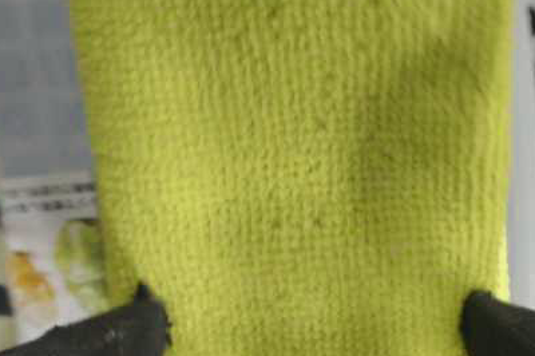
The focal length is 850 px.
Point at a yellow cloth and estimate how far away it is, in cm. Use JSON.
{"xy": [301, 232], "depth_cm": 15.7}
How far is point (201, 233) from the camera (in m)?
0.157
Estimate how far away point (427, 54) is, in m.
0.129
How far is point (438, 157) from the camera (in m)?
0.133
